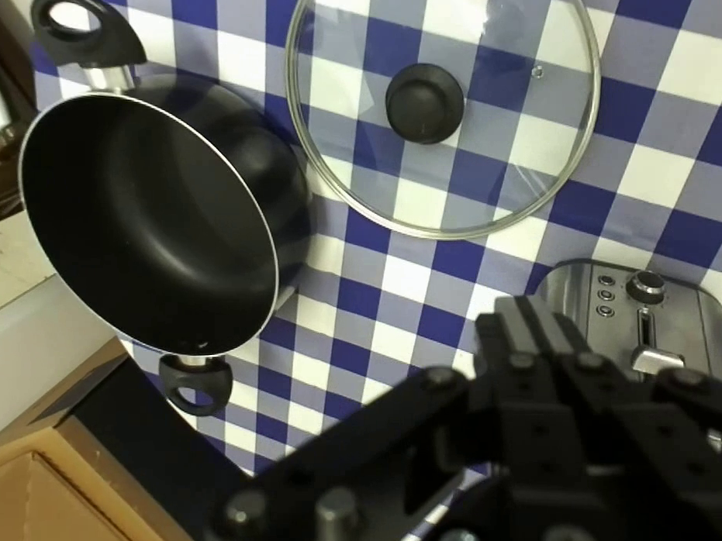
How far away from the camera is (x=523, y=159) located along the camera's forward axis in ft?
1.474

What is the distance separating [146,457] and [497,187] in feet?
2.681

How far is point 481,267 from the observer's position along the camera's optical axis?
0.515 meters

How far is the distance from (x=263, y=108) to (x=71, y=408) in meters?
0.686

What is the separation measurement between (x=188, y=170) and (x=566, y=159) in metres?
0.366

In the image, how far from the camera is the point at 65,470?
3.240 ft

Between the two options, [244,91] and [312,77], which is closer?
[312,77]

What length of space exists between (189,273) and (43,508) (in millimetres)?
617

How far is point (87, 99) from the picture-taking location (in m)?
0.482

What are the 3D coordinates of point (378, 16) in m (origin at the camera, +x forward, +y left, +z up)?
(0.440, -0.014, 0.196)

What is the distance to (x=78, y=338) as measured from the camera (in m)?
1.468

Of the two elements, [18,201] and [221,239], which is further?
[18,201]

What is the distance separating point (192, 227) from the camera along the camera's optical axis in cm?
61.9

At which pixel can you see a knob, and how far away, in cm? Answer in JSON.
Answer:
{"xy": [646, 286], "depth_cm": 40.5}

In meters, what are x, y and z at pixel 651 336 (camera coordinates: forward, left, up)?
(0.379, -0.202, -0.046)

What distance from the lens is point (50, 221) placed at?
0.566 m

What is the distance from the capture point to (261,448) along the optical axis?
0.782 metres

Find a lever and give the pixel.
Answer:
[658,360]

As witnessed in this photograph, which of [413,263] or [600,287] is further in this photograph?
[413,263]
